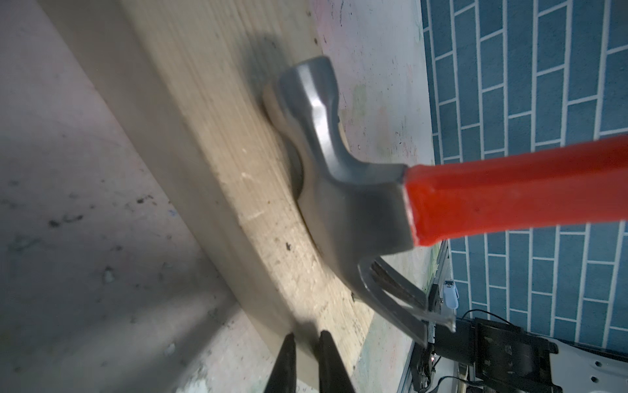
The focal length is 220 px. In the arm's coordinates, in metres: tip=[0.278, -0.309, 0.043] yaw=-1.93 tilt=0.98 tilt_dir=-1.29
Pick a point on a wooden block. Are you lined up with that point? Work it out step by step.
Wooden block: pixel (210, 102)
Where the gripper would land if lowered vertically: (306, 335)
Offset right in the image ≈ -0.046 m
Offset up in the image ≈ 0.077 m
Image right, in the arm's axes = (cos(yaw), sin(yaw)) = (cos(-1.93), sin(-1.93)) = (-0.352, -0.936)
Image up, in the arm's axes = (-sin(yaw), cos(yaw)) = (0.936, -0.352)
Move = offset right × image right + offset up × image up = -0.046 × (-0.352, -0.936) + 0.077 × (0.936, -0.352) = (0.088, 0.016) m
Target = tip + move = (0.278, -0.309) + (0.088, 0.016) = (0.366, -0.293) m
Length of the move = √(0.088² + 0.016²) = 0.089 m
Lined up (within 0.02 m)? 0.089 ≥ 0.02, so no
